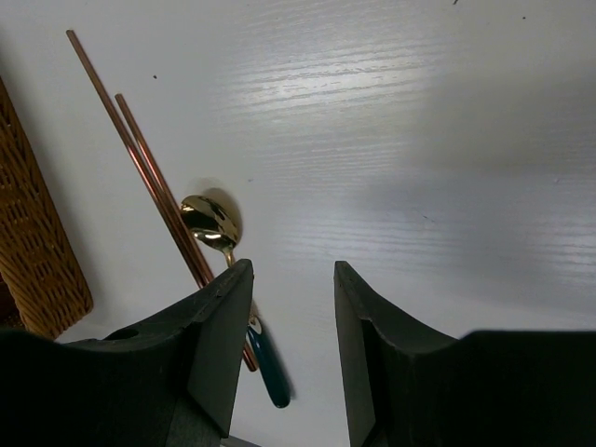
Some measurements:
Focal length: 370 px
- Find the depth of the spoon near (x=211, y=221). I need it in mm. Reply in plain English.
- The estimated depth of the spoon near (x=211, y=221) from the camera is 230 millimeters.
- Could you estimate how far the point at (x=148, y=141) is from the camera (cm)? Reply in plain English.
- In camera coordinates, the point at (x=148, y=141) has a depth of 24.8 centimeters.
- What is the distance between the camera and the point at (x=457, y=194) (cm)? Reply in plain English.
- Relative to the camera, the point at (x=457, y=194) sits at a depth of 17.5 centimeters.
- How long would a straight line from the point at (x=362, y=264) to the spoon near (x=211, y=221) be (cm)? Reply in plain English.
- The estimated distance from the spoon near (x=211, y=221) to the point at (x=362, y=264) is 9.7 centimeters.
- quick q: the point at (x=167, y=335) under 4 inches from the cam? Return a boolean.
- true
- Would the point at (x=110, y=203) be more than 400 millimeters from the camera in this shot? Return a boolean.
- false
